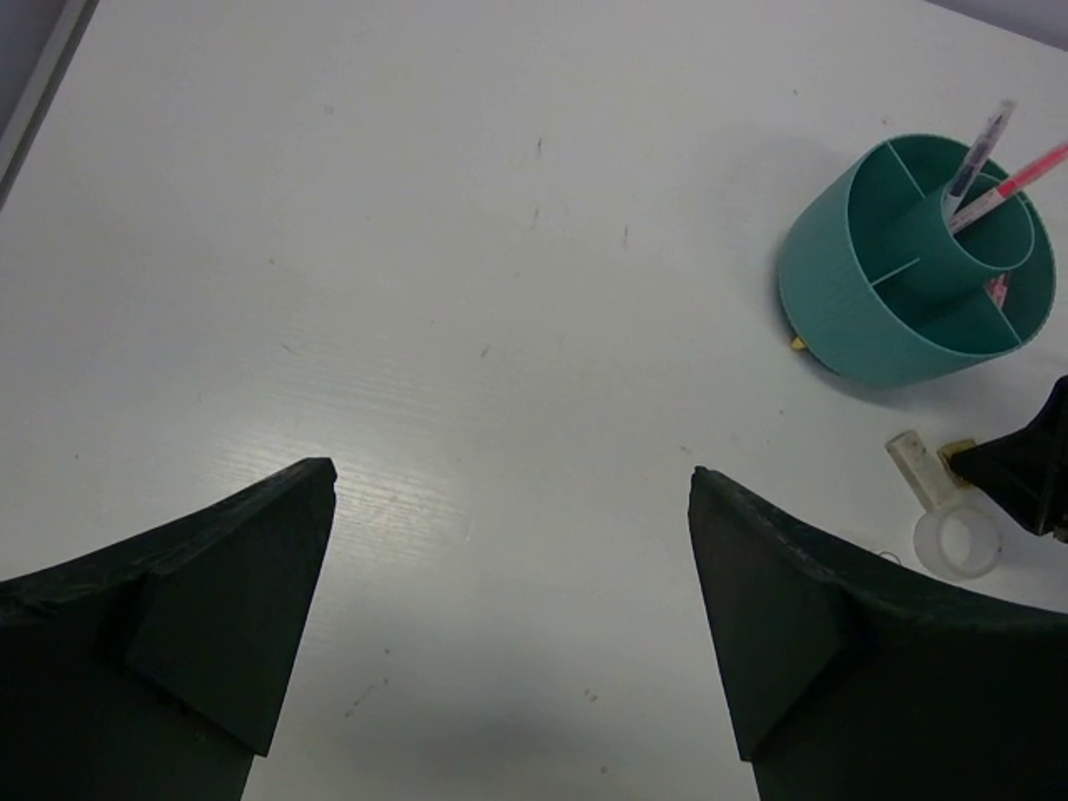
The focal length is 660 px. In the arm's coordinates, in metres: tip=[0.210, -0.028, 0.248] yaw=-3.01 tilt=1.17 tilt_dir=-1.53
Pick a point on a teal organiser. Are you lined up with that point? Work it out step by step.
Teal organiser: at (888, 332)
Spot straight below the gripper: (430, 548)
Error right in the image ≈ 0.250 m
Error up in the image ≈ 0.124 m
Image right, in the arm's axes = (cos(yaw), sin(yaw)) = (cos(-3.01), sin(-3.01)) = (-0.991, -0.131)
Image up, in the arm's axes = (-sin(yaw), cos(yaw)) = (0.131, -0.991)
Move = error right * image right + error up * image up = 0.250 * (-0.991, -0.131) + 0.124 * (0.131, -0.991) = (-0.232, -0.156) m
Target = tip + move = (0.210, -0.028) + (-0.232, -0.156) = (-0.022, -0.184) m
Distance to move = sqrt((-0.232)^2 + (-0.156)^2) = 0.280 m
Lined up (within 0.02 m)? 0.280 >= 0.02, so no
